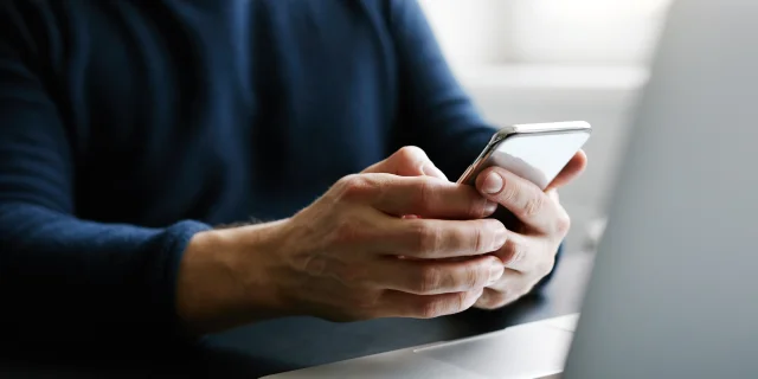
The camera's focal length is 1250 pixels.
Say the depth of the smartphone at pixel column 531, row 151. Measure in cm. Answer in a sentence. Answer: Its depth is about 75.0 cm.
